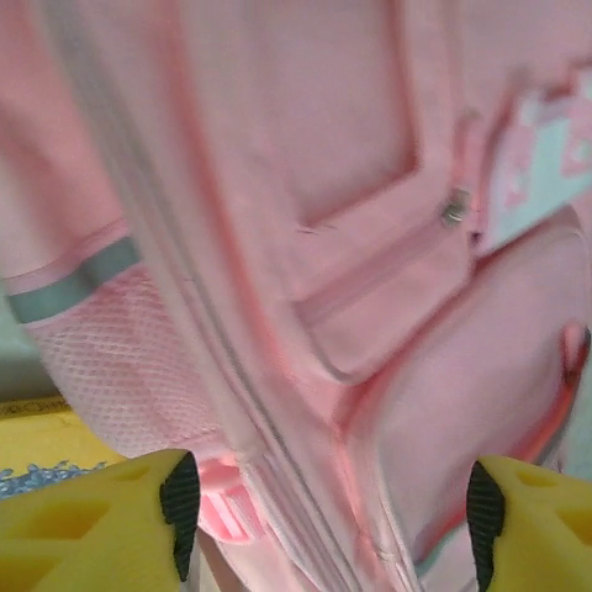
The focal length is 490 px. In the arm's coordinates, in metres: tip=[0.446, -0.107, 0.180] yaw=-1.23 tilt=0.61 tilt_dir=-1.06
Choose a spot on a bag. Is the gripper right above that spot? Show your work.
Bag: at (350, 247)
Where the gripper would land: (214, 357)
Gap right in the picture ~ 0.056 m
Gap up in the picture ~ 0.023 m
Picture right, in the arm's axes = (cos(yaw), sin(yaw)) = (cos(-1.23), sin(-1.23)) = (0.334, -0.942)
Picture up, in the arm's axes = (-sin(yaw), cos(yaw)) = (0.942, 0.334)
Move = gap right * picture right + gap up * picture up = 0.056 * (0.334, -0.942) + 0.023 * (0.942, 0.334) = (0.040, -0.045) m
Goal = tip + move = (0.446, -0.107) + (0.040, -0.045) = (0.486, -0.152) m
Distance to move = sqrt(0.040**2 + (-0.045)**2) = 0.060 m
Lined up (within 0.02 m)? 0.060 >= 0.02, so no
